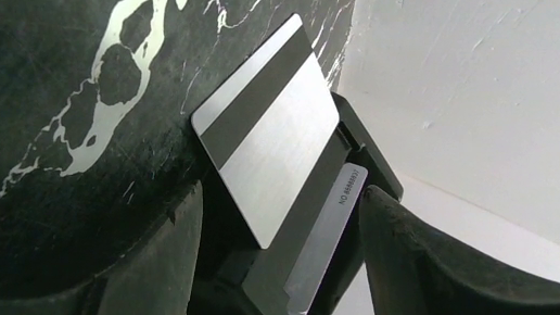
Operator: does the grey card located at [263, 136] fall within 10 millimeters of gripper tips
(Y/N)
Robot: N
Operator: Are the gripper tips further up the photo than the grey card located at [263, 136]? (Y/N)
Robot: N
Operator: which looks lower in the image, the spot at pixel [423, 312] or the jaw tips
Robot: the spot at pixel [423, 312]
